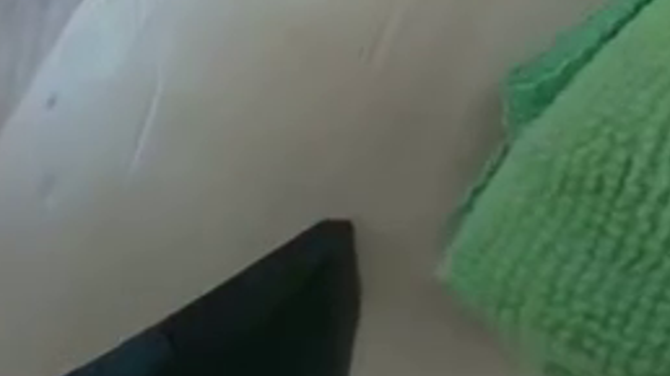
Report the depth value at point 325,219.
10.5 cm
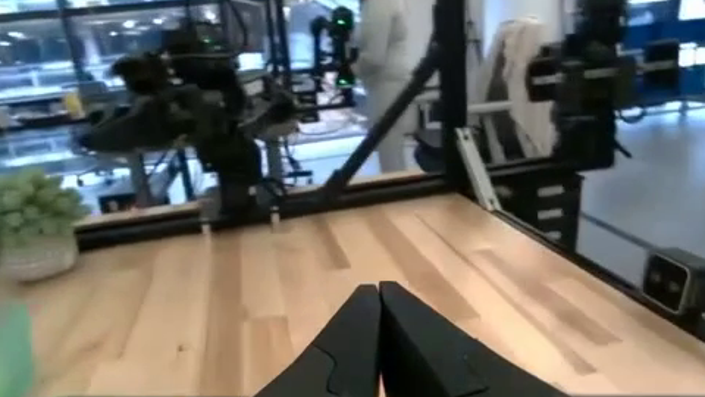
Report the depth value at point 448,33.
78.0 cm
